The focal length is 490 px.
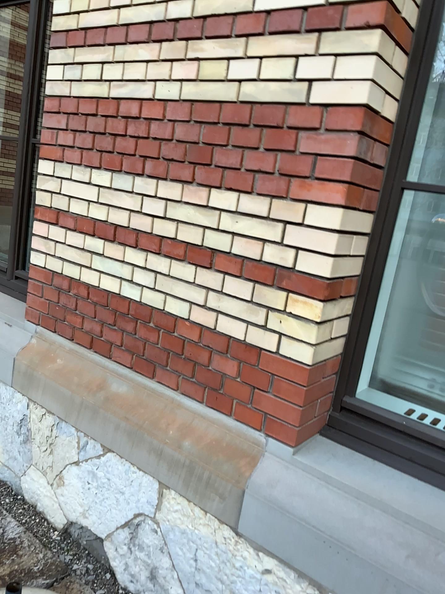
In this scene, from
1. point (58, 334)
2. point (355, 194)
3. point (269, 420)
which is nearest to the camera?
point (355, 194)

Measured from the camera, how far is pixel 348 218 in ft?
4.93

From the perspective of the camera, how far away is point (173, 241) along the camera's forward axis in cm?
185

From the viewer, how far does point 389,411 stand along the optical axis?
1.77 meters

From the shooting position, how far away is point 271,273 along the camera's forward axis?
1602 mm

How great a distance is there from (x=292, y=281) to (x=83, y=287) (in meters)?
1.06

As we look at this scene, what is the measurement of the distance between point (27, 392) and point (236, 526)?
4.10 ft

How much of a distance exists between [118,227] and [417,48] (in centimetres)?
126

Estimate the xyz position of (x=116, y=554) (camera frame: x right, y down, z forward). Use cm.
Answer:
(-44, 106, 204)

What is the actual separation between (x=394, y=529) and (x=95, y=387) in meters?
1.27

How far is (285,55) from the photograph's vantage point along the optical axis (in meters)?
1.51

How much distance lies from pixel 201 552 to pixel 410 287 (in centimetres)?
138

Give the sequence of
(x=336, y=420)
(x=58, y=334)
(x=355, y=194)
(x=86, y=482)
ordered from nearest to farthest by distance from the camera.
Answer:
(x=355, y=194), (x=336, y=420), (x=86, y=482), (x=58, y=334)

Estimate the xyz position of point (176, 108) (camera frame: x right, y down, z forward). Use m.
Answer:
(-0.17, -0.69, 1.80)

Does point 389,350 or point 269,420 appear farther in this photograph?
point 389,350

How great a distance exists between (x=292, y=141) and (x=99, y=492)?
1.59m

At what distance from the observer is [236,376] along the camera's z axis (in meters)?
1.71

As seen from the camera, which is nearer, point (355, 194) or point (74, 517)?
point (355, 194)

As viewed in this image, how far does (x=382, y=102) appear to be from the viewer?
4.80ft

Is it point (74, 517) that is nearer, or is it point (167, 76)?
point (167, 76)

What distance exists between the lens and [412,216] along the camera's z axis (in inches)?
83.6

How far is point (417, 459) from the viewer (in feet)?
5.20

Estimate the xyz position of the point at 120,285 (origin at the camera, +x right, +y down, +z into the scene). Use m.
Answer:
(-0.43, -0.05, 2.05)
